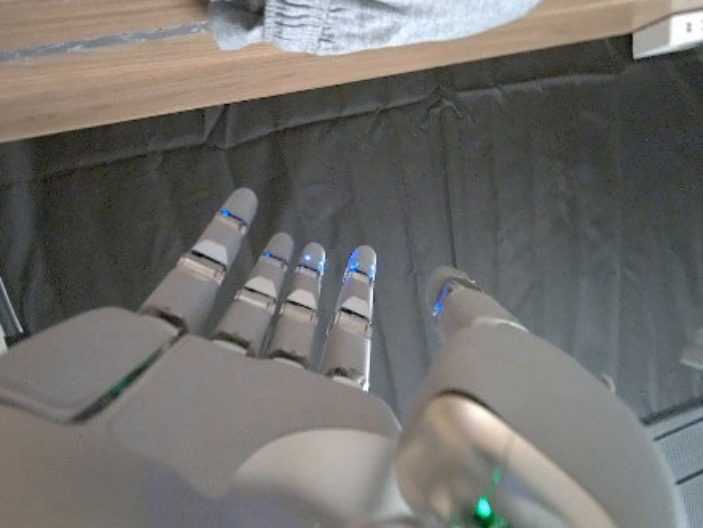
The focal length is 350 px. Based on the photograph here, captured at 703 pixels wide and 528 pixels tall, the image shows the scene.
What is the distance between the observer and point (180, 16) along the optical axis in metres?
0.282

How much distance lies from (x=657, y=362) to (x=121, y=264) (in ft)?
3.844

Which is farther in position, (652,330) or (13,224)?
(652,330)

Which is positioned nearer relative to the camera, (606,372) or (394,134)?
(394,134)

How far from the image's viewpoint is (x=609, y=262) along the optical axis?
0.825 metres

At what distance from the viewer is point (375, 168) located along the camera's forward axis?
25.05 inches

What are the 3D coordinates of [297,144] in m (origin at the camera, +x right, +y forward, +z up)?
(-0.094, 0.591, 0.185)

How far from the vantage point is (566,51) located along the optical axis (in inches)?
28.78

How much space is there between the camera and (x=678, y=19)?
0.714 metres

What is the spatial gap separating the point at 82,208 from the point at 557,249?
34.74 inches

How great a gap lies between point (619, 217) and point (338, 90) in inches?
25.73

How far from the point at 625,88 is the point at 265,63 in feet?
2.478

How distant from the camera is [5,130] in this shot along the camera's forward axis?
0.420 metres

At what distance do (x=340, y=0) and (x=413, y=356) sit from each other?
1.889ft

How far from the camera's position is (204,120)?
0.544 m

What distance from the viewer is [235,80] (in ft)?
1.502

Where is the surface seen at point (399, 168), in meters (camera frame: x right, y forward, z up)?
(0.082, 0.650, 0.159)

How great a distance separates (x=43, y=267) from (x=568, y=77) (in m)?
0.985

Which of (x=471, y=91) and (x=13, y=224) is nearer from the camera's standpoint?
(x=13, y=224)

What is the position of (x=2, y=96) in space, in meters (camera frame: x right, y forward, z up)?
(-0.360, 0.333, 0.159)

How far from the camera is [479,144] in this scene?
0.694m

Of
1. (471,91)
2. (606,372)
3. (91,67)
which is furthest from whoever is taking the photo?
(606,372)

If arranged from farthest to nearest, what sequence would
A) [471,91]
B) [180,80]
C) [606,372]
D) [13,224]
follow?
[606,372]
[471,91]
[13,224]
[180,80]
